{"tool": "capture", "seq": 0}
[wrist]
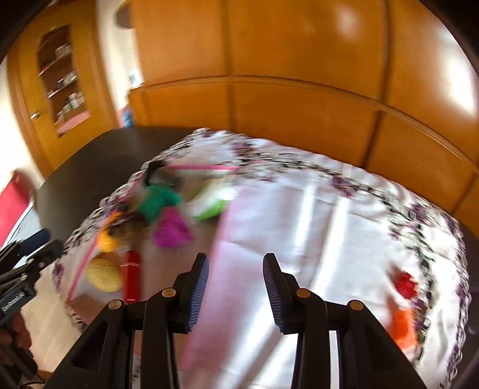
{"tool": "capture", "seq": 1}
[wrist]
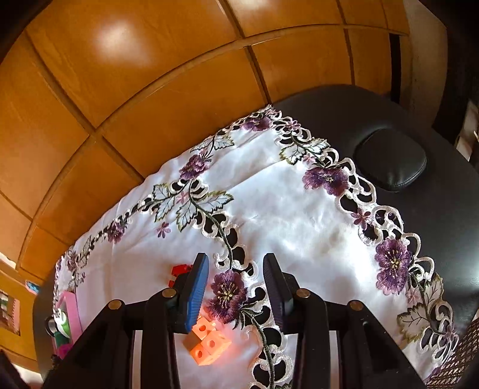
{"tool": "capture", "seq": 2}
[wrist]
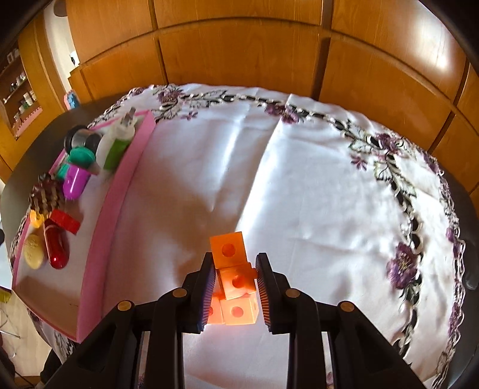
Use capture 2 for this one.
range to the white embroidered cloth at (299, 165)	20.5 cm
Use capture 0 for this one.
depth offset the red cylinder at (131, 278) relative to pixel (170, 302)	11.8 cm
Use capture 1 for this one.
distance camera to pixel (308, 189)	22.1 cm
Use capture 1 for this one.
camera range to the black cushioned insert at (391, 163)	19.2 cm
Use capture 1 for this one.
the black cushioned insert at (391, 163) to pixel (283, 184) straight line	17.4 cm
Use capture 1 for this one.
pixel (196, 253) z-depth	23.4 cm
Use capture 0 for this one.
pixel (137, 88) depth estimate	57.0 cm
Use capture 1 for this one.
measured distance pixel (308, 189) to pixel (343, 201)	4.8 cm
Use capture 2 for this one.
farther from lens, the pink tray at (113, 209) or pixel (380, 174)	pixel (380, 174)
